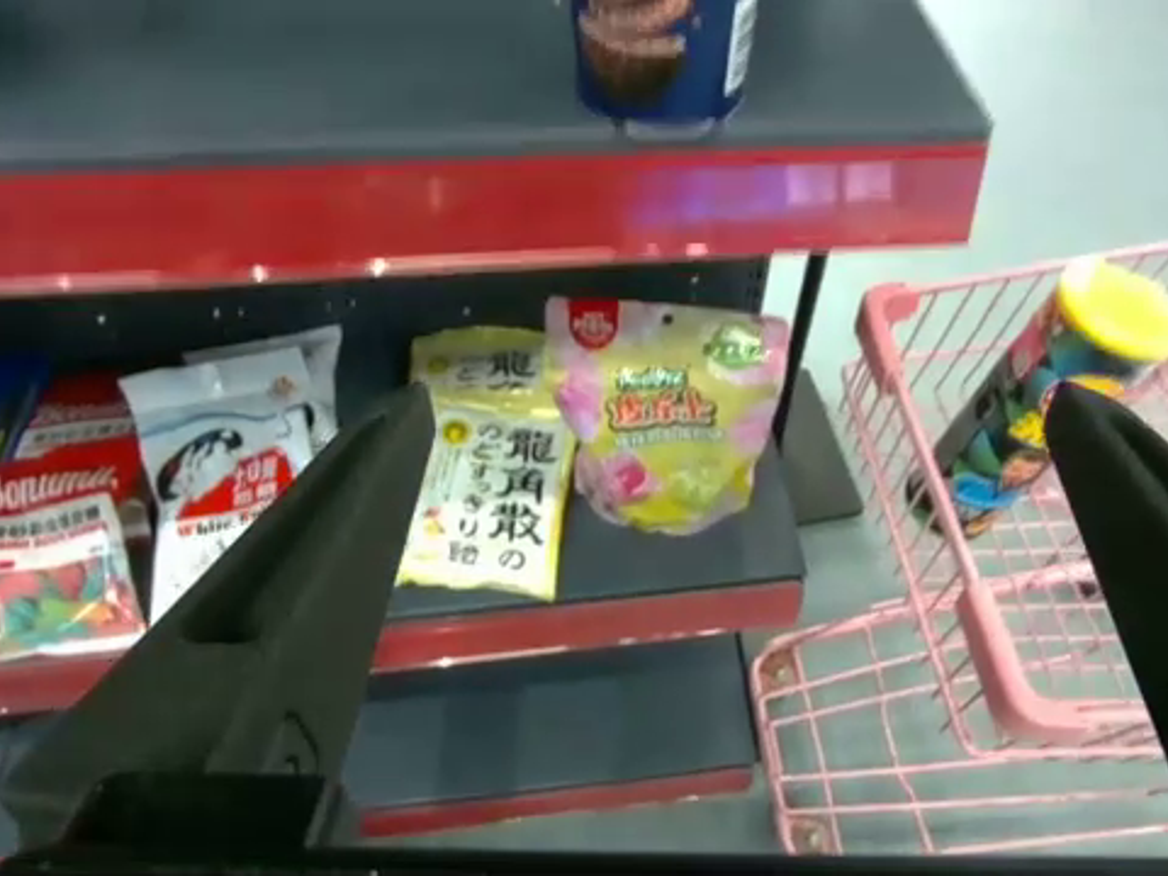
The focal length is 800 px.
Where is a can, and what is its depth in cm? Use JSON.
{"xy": [663, 49], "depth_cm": 27.1}
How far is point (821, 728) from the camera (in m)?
1.044
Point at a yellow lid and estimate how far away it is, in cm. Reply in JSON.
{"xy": [1118, 305], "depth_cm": 42.6}
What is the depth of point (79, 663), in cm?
60.1
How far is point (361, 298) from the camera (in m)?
0.735
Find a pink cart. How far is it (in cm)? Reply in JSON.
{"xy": [906, 782], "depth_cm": 94.7}
